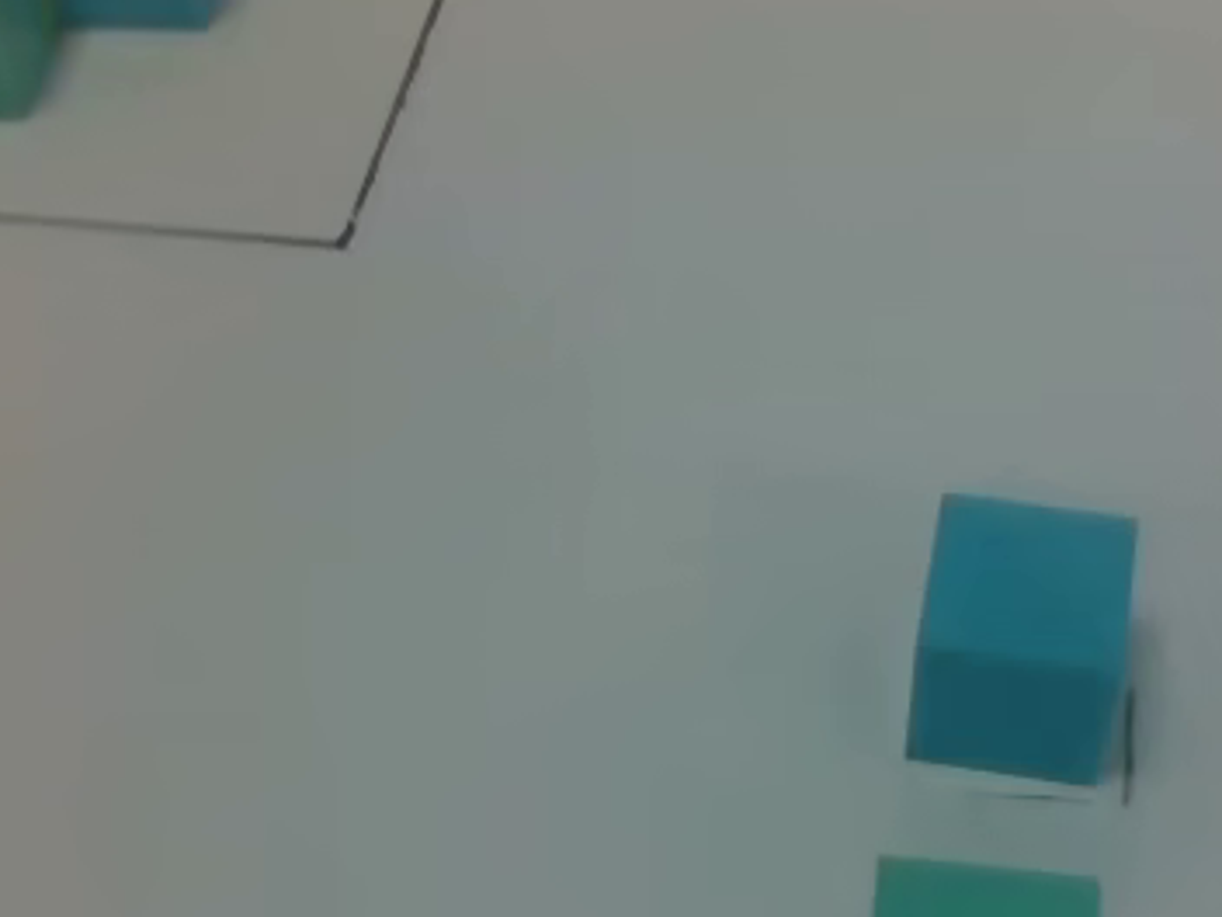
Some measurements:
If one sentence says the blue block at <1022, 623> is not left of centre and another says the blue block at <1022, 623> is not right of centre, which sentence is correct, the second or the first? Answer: the first
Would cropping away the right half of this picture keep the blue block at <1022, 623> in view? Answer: no
